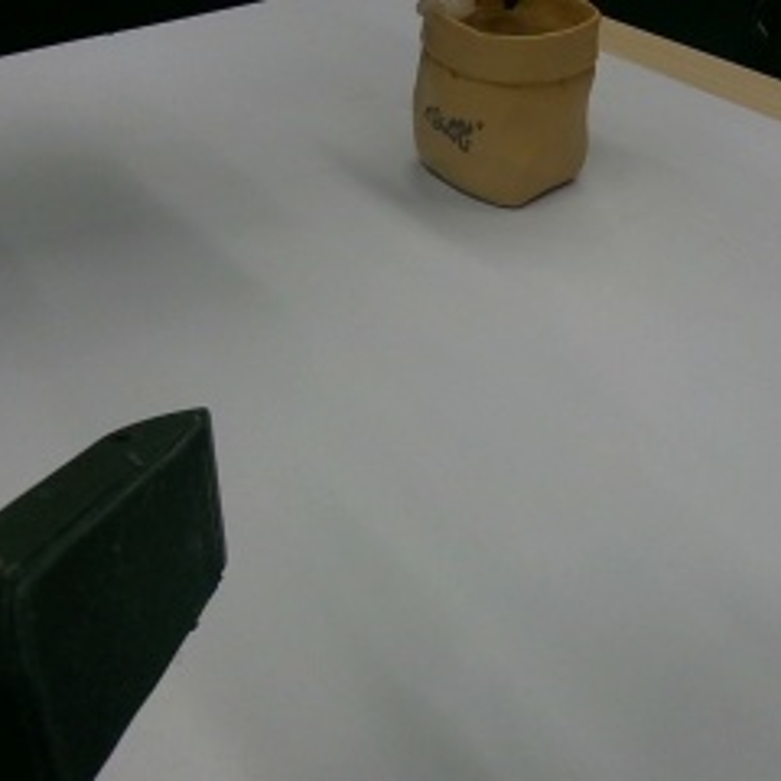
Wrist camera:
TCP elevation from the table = 8.8 cm
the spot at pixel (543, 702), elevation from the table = 0.0 cm
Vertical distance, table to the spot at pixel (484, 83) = 5.6 cm
